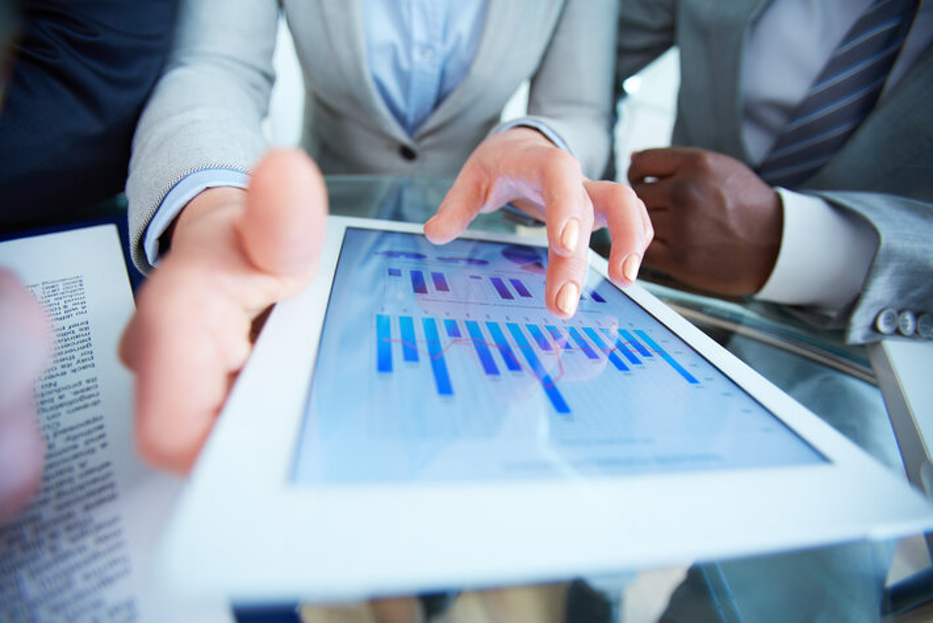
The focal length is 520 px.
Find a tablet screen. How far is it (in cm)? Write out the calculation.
Position in the image: (509, 377)
Opposite edges: (319, 346), (824, 460)
Span in pixels = √((824 - 319)² + (460 - 346)²) = 518 px
True span ≈ 19.5 cm
Distance from the camera = focal length · true span / span in pixels = 520 · 19.5 / 518 = 19.6 cm
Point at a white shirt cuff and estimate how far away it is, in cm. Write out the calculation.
Position in the image: (820, 255)
Opposite edges: (808, 305), (831, 205)
Span in pixels = √((831 - 808)² + (305 - 205)²) = 103 px
True span ≈ 6.8 cm
Distance from the camera = focal length · true span / span in pixels = 520 · 6.8 / 103 = 34.3 cm
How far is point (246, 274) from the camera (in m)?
0.18
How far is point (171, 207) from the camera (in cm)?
23.5
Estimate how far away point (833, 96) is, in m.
0.40
